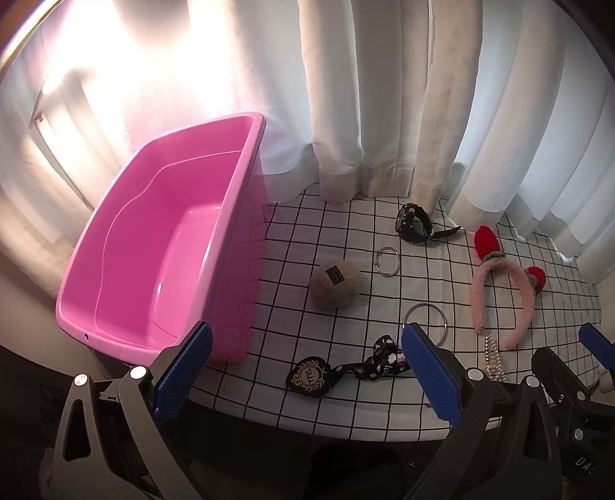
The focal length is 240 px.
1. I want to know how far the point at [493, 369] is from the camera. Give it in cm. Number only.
25
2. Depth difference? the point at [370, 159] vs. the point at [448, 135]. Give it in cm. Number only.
11
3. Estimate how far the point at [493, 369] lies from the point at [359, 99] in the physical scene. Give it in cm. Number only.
46
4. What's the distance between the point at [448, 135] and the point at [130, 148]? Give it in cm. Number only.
53
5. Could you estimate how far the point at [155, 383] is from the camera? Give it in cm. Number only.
6
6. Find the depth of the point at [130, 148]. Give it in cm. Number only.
31
